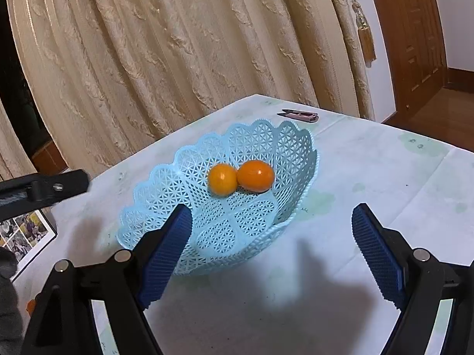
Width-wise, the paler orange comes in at 3.5 cm.
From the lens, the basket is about 25.0 cm away.
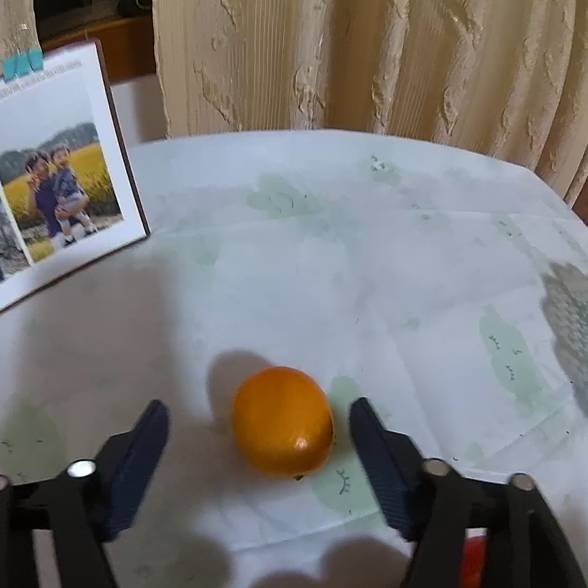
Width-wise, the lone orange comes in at 3.8 cm.
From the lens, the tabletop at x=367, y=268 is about 19.3 cm away.
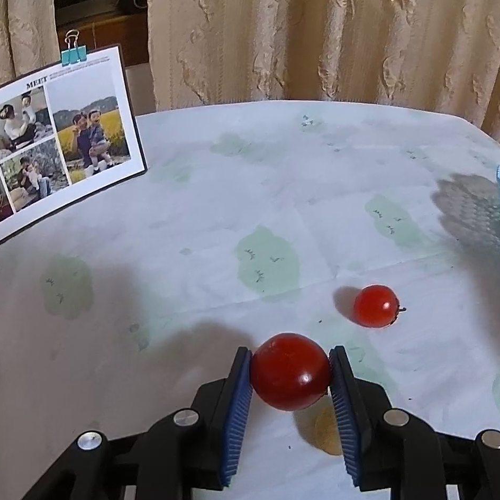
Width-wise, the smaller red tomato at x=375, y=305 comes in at 3.0 cm.
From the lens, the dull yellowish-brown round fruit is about 13.9 cm away.
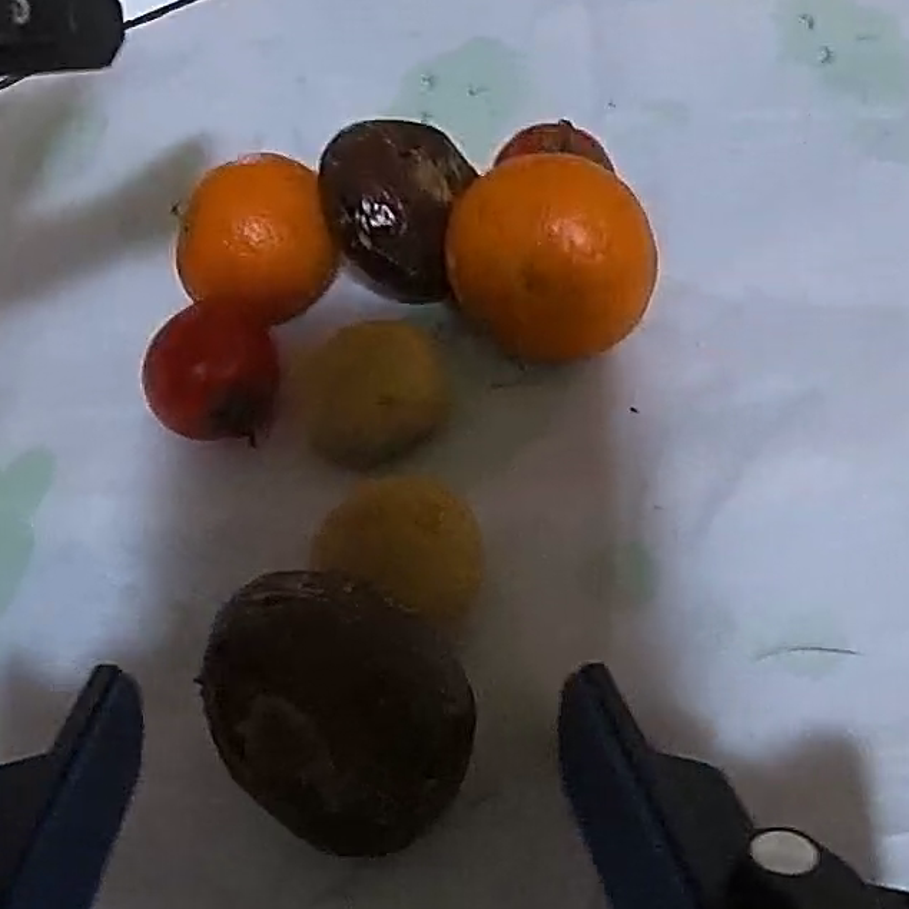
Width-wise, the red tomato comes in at 2.8 cm.
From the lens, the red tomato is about 16.8 cm away.
